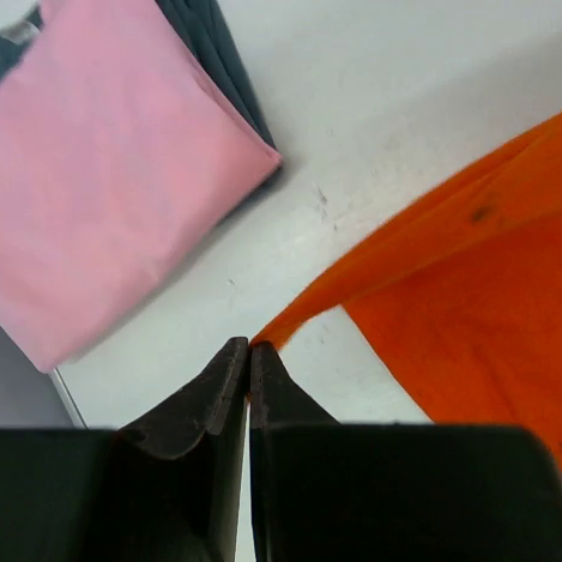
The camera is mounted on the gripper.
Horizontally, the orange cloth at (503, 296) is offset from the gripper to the right.
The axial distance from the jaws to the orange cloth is 11.1 centimeters.
